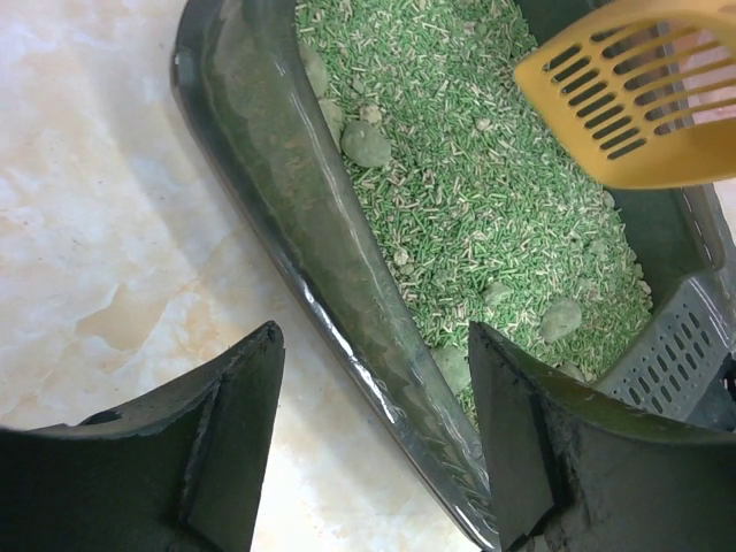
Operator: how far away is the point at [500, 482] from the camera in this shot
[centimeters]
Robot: 10.9cm
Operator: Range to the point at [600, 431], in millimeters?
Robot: 61mm
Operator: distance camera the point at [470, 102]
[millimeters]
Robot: 277mm
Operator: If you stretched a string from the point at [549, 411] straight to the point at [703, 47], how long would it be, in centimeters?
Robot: 17.9cm
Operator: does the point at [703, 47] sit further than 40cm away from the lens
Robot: no
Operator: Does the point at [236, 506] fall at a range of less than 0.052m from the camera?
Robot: no
